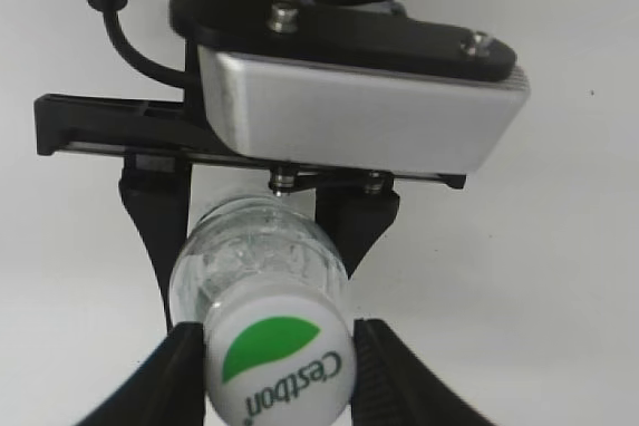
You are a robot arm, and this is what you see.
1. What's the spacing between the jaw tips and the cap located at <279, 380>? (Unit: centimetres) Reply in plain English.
Something like 1.2 cm.
